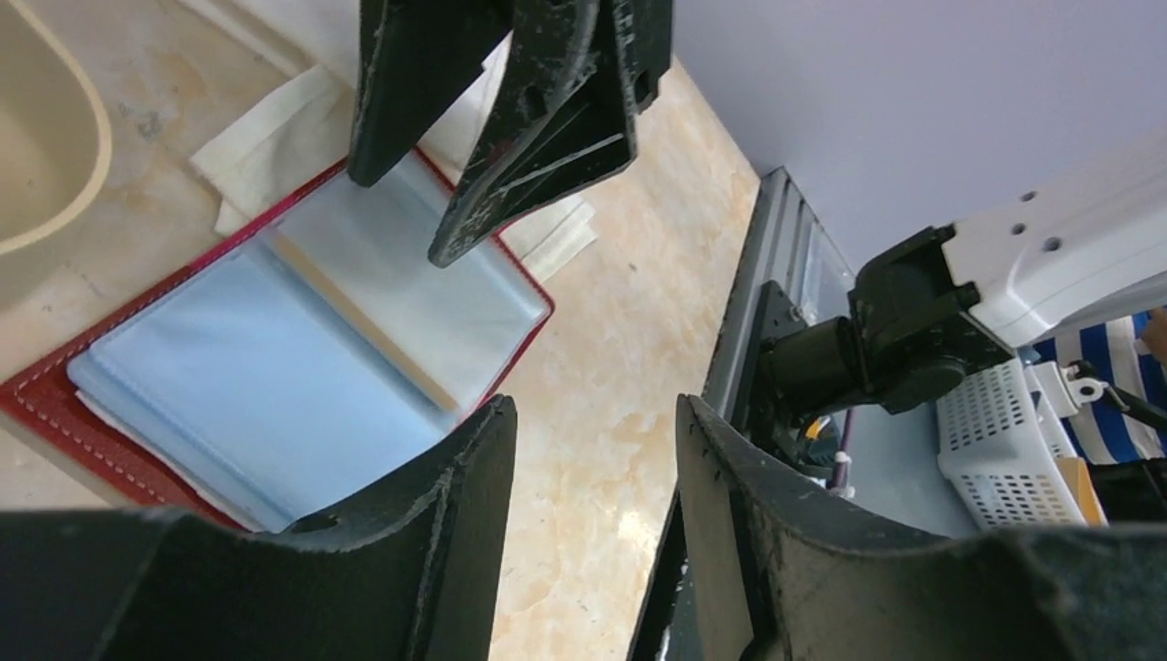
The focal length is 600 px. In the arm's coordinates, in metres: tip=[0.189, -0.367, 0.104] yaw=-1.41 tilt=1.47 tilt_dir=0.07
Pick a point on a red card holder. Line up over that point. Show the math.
Red card holder: at (41, 405)
Spot straight below the gripper: (409, 492)
Gap right in the picture: about -0.103 m
Gap up in the picture: about -0.003 m
Picture right, in the arm's axes = (cos(yaw), sin(yaw)) = (cos(-1.41), sin(-1.41)) = (0.160, -0.987)
Picture up, in the arm's axes = (-sin(yaw), cos(yaw)) = (0.987, 0.160)
Move = gap right * picture right + gap up * picture up = -0.103 * (0.160, -0.987) + (-0.003) * (0.987, 0.160) = (-0.019, 0.101) m
New position = tip + move = (0.189, -0.367) + (-0.019, 0.101) = (0.170, -0.266) m
Distance to move = sqrt((-0.019)^2 + 0.101^2) = 0.103 m
Lined up already (within 0.02 m)? 0.103 >= 0.02, so no
